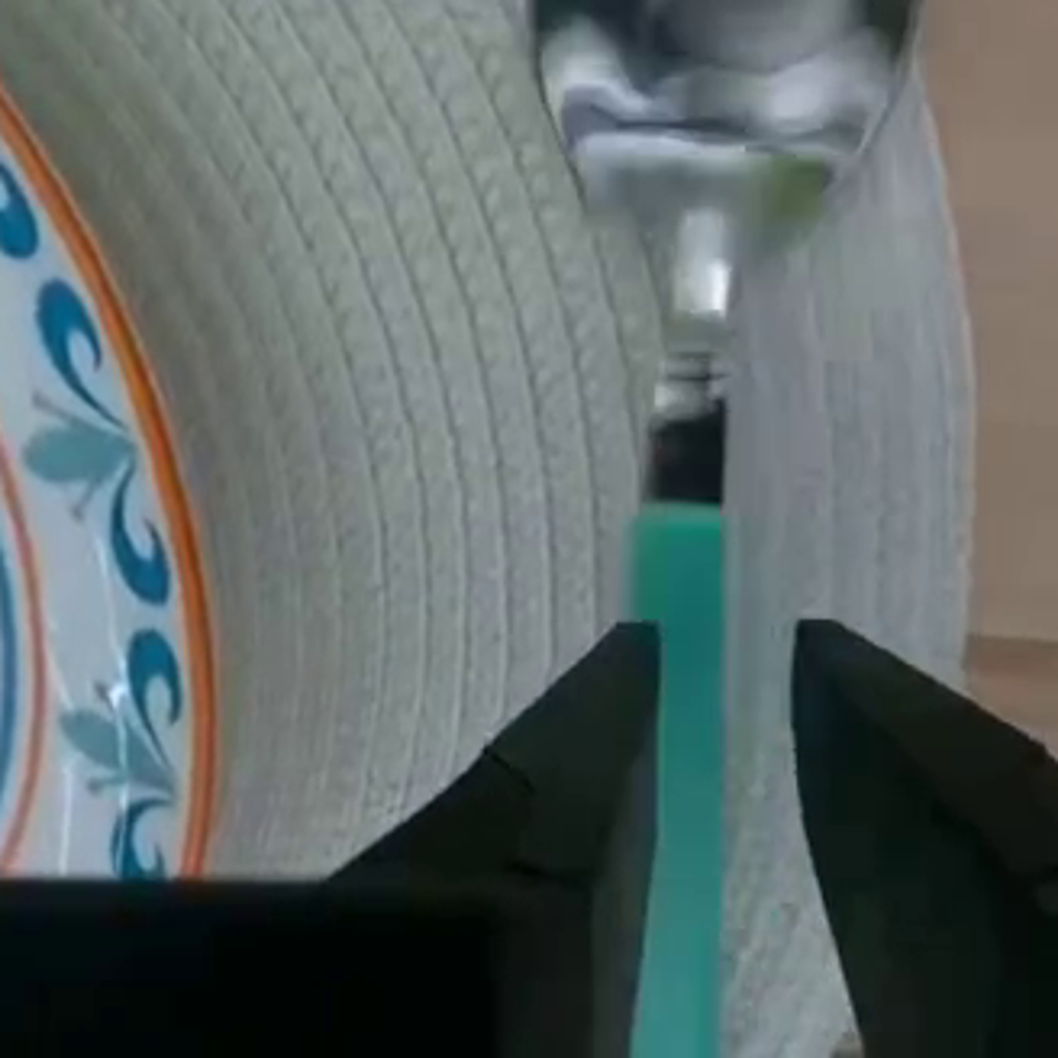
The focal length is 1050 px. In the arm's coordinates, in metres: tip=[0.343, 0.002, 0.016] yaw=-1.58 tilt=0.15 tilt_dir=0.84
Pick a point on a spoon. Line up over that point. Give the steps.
Spoon: pixel (698, 591)
Where the gripper would land: (724, 622)
Error right in the image ~ -0.003 m
Error up in the image ~ 0.003 m
Image right, in the arm's axes = (cos(yaw), sin(yaw)) = (cos(-1.58), sin(-1.58)) = (-0.009, -1.000)
Image up, in the arm's axes = (-sin(yaw), cos(yaw)) = (1.000, -0.009)
Move = error right * image right + error up * image up = -0.003 * (-0.009, -1.000) + 0.003 * (1.000, -0.009) = (0.003, 0.003) m
New position = tip + move = (0.343, 0.002) + (0.003, 0.003) = (0.346, 0.005) m
Length of the move = sqrt(0.003**2 + 0.003**2) = 0.004 m
Lined up before the move (within 0.02 m)? 0.004 < 0.02, so yes
